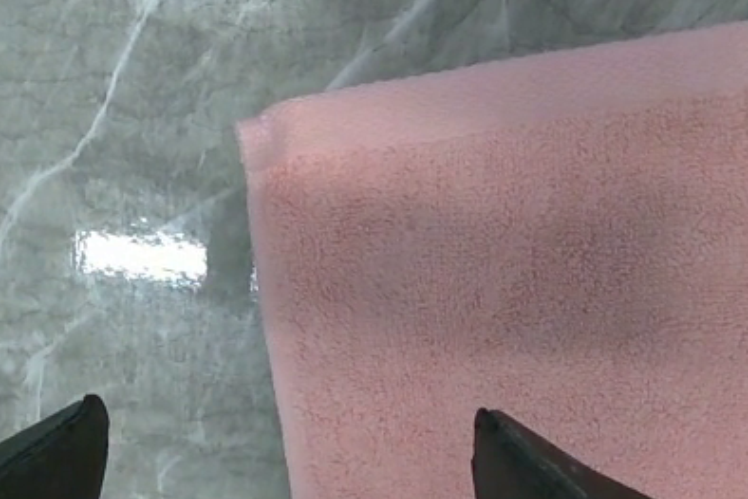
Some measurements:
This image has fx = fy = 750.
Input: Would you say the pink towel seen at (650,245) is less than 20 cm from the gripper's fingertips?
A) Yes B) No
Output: A) Yes
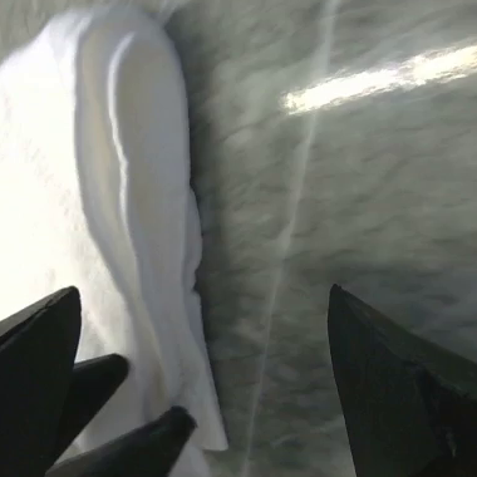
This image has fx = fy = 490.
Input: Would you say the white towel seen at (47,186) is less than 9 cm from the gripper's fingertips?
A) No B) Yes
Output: A) No
